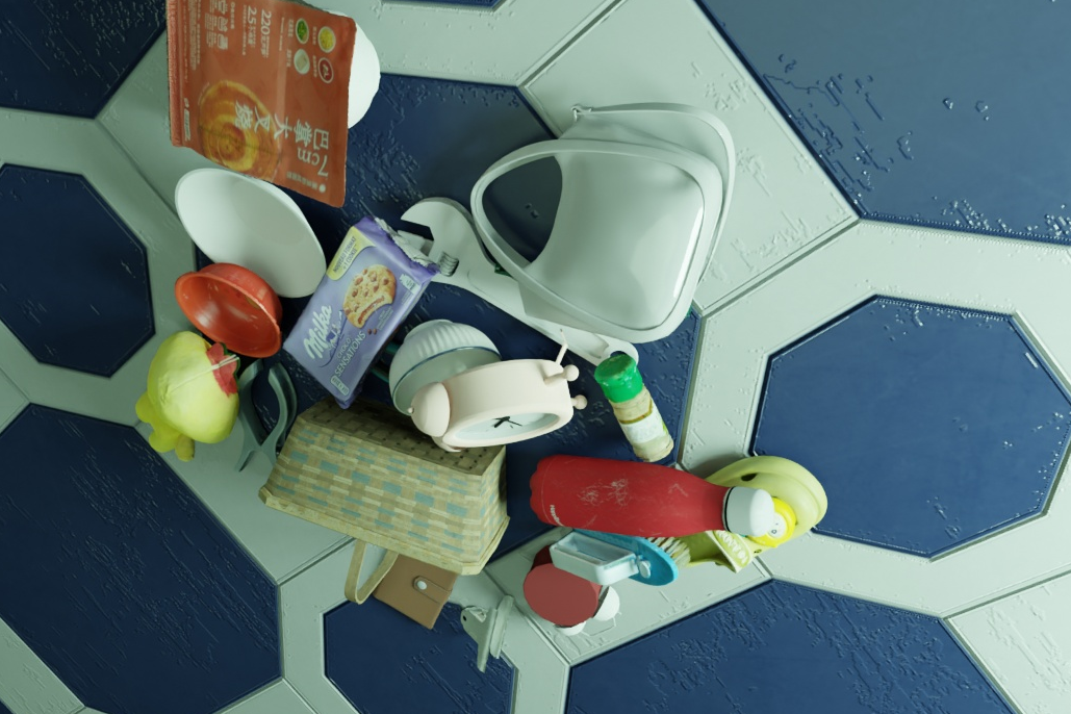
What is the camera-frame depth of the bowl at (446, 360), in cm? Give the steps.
Edge pixels: (393, 403), (493, 343)
Physical size across the line of sight ~ 11.9 cm
Size in pixels = sqrt((493 - 393)**2 + (403 - 343)**2) = 117 px
Focal length ~ 960 px
Distance = focal length * physical size / size in pixels = 960 * 11.9 / 117 = 97.6 cm
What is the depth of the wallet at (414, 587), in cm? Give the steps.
Edge pixels: (387, 572), (445, 603)
Physical size across the line of sight ~ 8.0 cm
Size in pixels = sqrt((445 - 387)**2 + (603 - 572)**2) = 66 px
Distance = focal length * physical size / size in pixels = 960 * 8.0 / 66 = 116.4 cm
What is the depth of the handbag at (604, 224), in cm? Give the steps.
Edge pixels: (470, 208), (729, 208)
Physical size across the line of sight ~ 23.4 cm
Size in pixels = 729 - 470 = 259 px
Distance = focal length * physical size / size in pixels = 960 * 23.4 / 259 = 86.7 cm
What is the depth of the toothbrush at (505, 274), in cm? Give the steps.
Edge pixels: (492, 269), (697, 313)
Physical size across the line of sight ~ 19.9 cm
Size in pixels = sqrt((697 - 492)**2 + (313 - 269)**2) = 210 px
Distance = focal length * physical size / size in pixels = 960 * 19.9 / 210 = 91.0 cm
